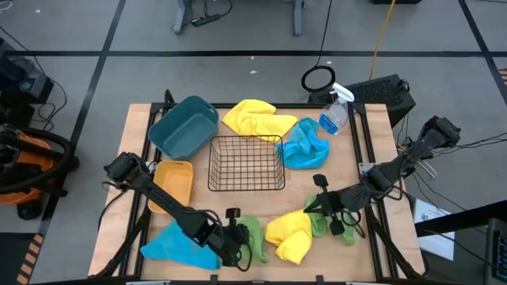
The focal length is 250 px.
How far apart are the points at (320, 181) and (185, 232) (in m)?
0.415
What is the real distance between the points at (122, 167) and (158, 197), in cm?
12.5
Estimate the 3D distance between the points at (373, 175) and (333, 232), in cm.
19.6
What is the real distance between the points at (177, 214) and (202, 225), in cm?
7.3
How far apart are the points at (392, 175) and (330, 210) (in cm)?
19.2
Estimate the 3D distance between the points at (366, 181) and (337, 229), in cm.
16.1
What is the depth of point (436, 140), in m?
0.676
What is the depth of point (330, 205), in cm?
68.7
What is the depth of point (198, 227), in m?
0.683
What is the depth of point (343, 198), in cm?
72.8
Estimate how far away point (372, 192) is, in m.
0.677
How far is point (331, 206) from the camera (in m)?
0.688
